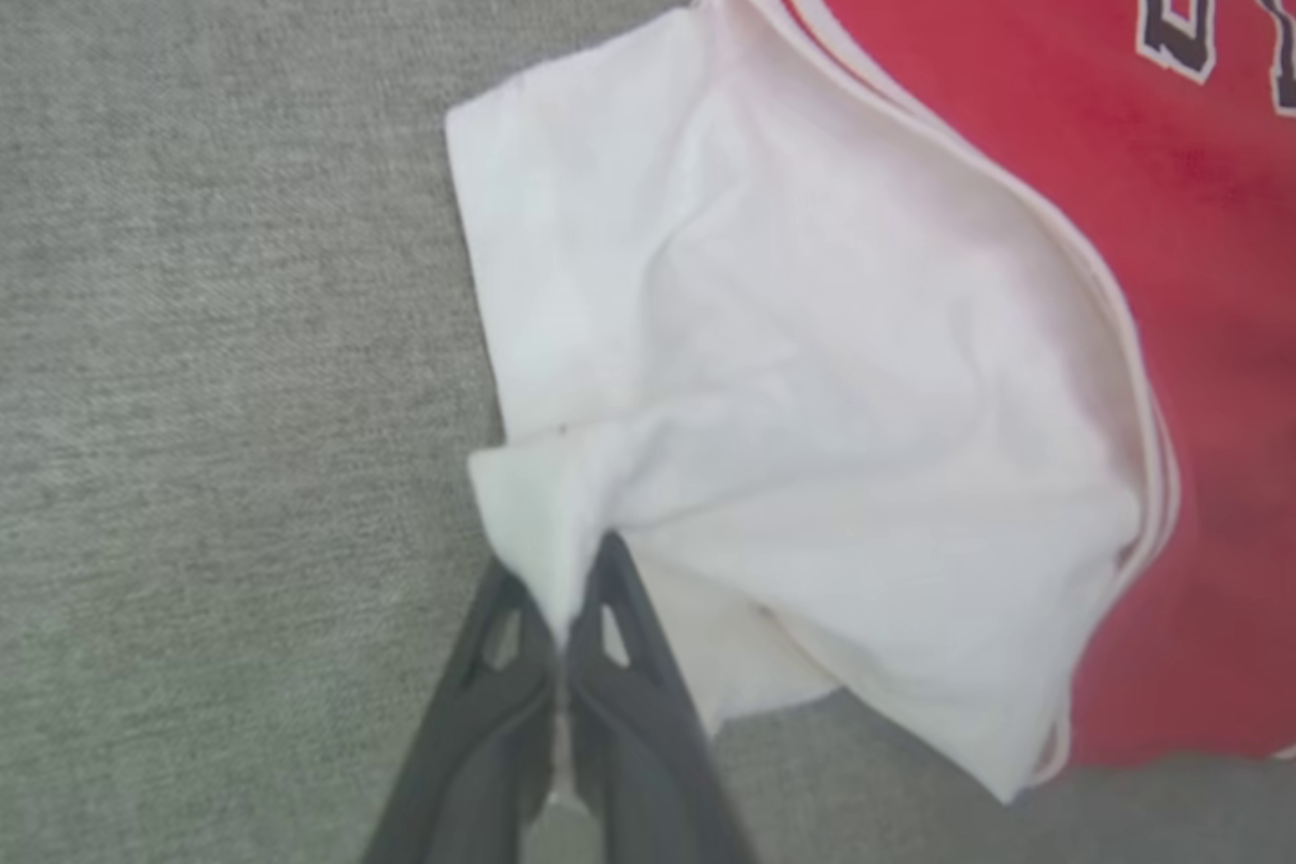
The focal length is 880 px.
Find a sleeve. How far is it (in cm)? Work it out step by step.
Position in the image: (816, 338)
Edge pixels: (449, 143), (1085, 644)
Apparent size = √((1085 - 449)² + (644 - 143)²) = 810 px
Real size ≈ 13.2 cm
Depth = focal length · real size / apparent size = 880 · 13.2 / 810 = 14.3 cm
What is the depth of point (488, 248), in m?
0.14
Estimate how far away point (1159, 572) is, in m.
0.15
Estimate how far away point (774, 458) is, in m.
0.14
